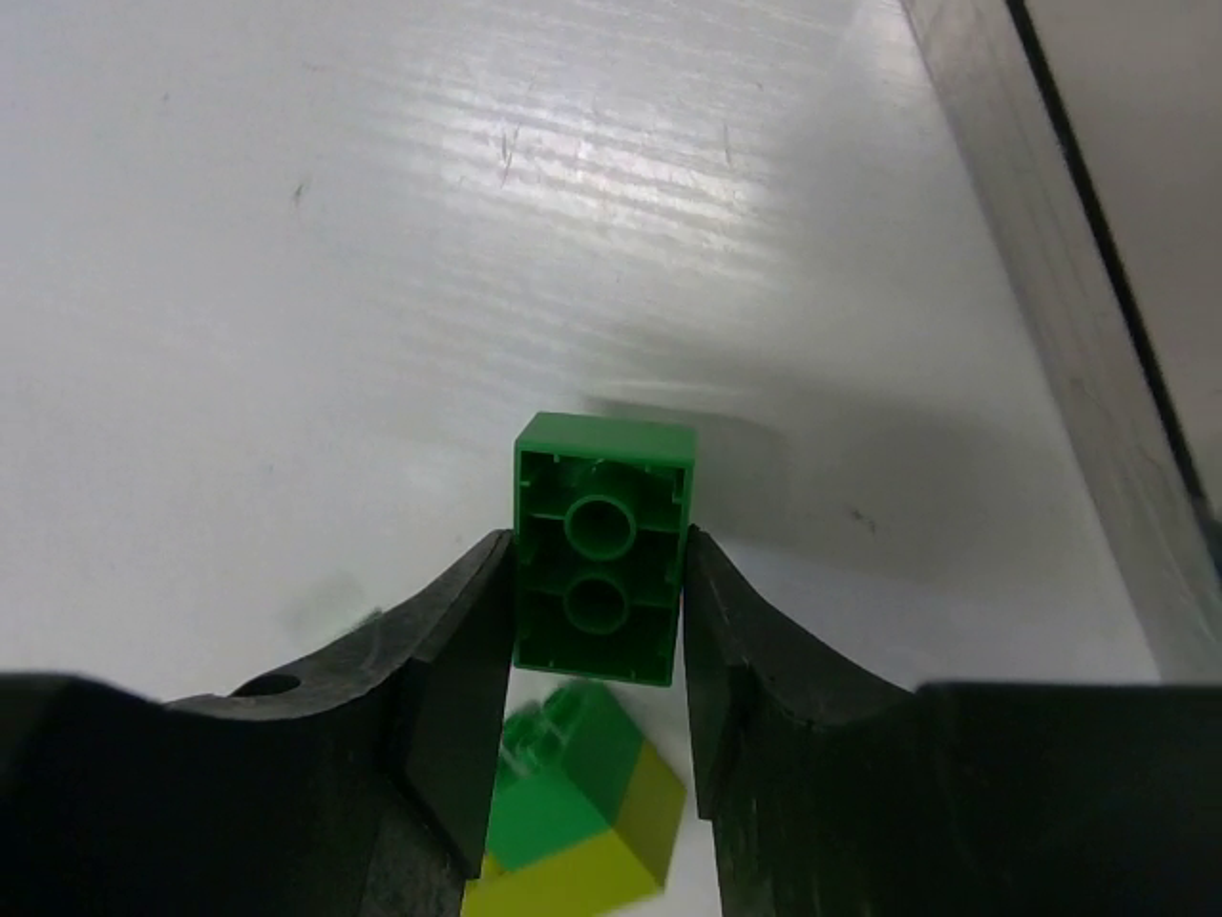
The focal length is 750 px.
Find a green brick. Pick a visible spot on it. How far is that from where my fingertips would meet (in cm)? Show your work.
Where the fingertips would meet: at (598, 549), depth: about 14.9 cm
Green brick: at (600, 482), depth: about 13.1 cm
Ahead = object depth - fingertip depth = 13.1 - 14.9 = -1.8 cm
Right of the fingertips: about 0.1 cm
Down from the fingertips: about -1.4 cm
Straight-line distance = sqrt(ahead^2 + right^2 + down^2) = sqrt((-1.8)^2 + 0.1^2 + (-1.4)^2) = 2.3 cm
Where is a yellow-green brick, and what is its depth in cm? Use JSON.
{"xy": [617, 868], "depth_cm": 15.8}
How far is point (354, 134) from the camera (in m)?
0.153
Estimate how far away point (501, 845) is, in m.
0.162
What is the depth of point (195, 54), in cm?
15.5
